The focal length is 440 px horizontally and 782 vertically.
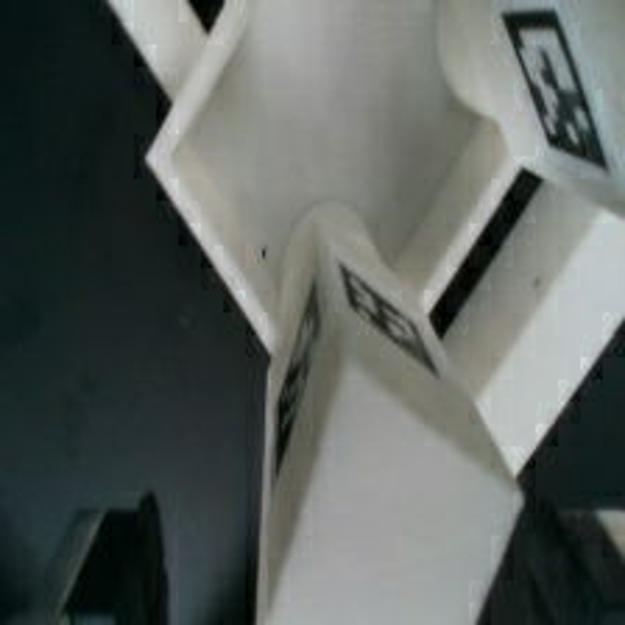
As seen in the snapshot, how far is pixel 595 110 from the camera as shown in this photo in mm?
75

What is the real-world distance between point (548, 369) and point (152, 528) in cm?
11.2

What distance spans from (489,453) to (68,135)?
131mm

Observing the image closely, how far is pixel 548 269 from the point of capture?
5.30 inches

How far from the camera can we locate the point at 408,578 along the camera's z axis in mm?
67

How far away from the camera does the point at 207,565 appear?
0.551ft

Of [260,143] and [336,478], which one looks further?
[260,143]

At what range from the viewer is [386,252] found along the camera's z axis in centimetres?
15.0

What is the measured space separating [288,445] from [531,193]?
0.111m

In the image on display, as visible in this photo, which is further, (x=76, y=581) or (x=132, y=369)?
(x=132, y=369)

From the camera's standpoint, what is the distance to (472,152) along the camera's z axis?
13.9 cm

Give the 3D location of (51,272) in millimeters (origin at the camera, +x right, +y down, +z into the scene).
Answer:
(-87, -6, 144)

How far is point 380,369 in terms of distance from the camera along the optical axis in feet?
0.213

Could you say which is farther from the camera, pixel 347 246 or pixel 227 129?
pixel 227 129

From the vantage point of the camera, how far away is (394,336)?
0.084 m

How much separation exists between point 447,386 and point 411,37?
0.259ft

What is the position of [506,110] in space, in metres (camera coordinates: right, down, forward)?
(0.048, -0.028, 0.111)
